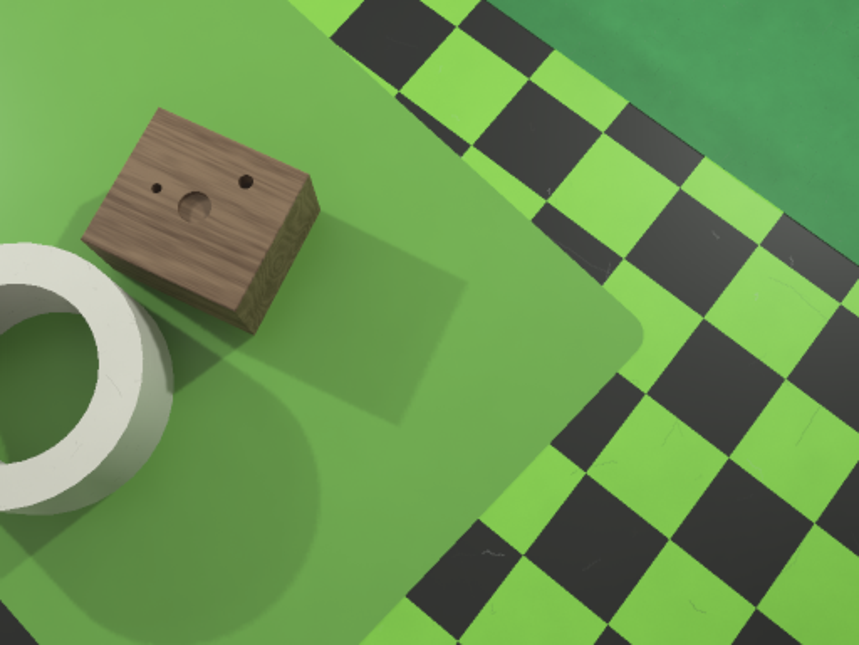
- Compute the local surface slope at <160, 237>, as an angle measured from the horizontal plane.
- 0°.
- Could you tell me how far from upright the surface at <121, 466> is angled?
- 0°.
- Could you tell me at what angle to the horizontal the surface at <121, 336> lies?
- 0°.
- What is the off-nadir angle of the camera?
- 14°.
